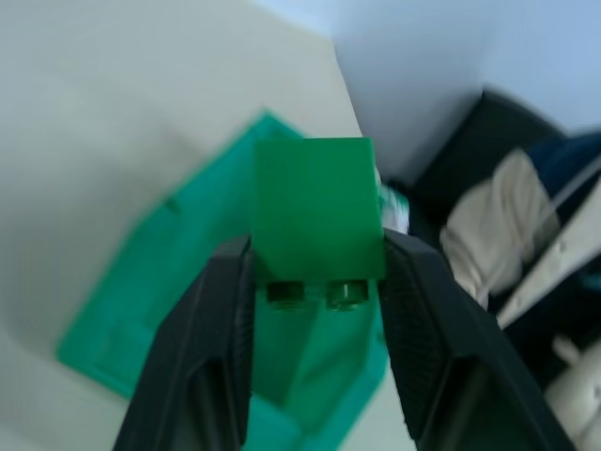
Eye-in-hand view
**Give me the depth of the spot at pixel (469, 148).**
82.5 centimetres

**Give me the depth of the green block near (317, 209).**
9.1 centimetres

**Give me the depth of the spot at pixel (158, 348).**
6.1 centimetres

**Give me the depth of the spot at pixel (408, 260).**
7.4 centimetres

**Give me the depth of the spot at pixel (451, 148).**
84.6 centimetres

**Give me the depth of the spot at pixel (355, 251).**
8.8 centimetres

